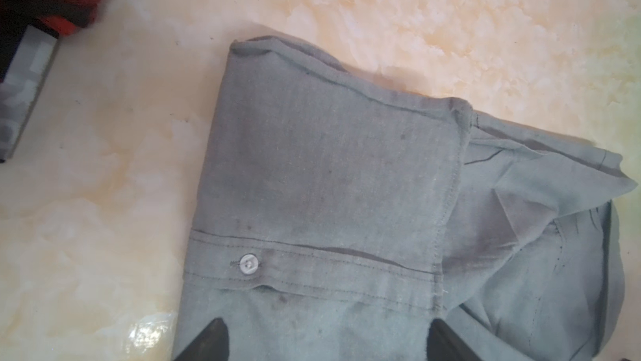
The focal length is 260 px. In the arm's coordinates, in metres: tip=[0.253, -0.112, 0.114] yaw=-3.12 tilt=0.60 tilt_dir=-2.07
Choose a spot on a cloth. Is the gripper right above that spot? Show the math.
Cloth: pixel (404, 210)
Where the gripper would land: (284, 276)
Gap right in the image ≈ 0.079 m
Gap up in the image ≈ 0.038 m
Image right, in the arm's axes = (cos(yaw), sin(yaw)) = (cos(-3.12), sin(-3.12)) = (-1.000, -0.022)
Image up, in the arm's axes = (-sin(yaw), cos(yaw)) = (0.022, -1.000)
Move = gap right * image right + gap up * image up = 0.079 * (-1.000, -0.022) + 0.038 * (0.022, -1.000) = (-0.078, -0.040) m
Goal = tip + move = (0.253, -0.112) + (-0.078, -0.040) = (0.175, -0.152) m
Length of the move = sqrt((-0.078)^2 + (-0.040)^2) = 0.088 m
Lined up (within 0.02 m)? 0.088 >= 0.02, so no
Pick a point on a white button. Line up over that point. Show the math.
White button: pixel (249, 263)
Where the gripper would land: (284, 276)
Gap right in the image ≈ -0.020 m
Gap up in the image ≈ 0.008 m
Image right, in the arm's axes = (cos(yaw), sin(yaw)) = (cos(-3.12), sin(-3.12)) = (-1.000, -0.022)
Image up, in the arm's axes = (-sin(yaw), cos(yaw)) = (0.022, -1.000)
Move = gap right * image right + gap up * image up = -0.020 * (-1.000, -0.022) + 0.008 * (0.022, -1.000) = (0.020, -0.008) m
Goal = tip + move = (0.253, -0.112) + (0.020, -0.008) = (0.273, -0.120) m
Length of the move = sqrt(0.020^2 + (-0.008)^2) = 0.022 m
Already lined up (within 0.02 m)? 0.022 >= 0.02, so no
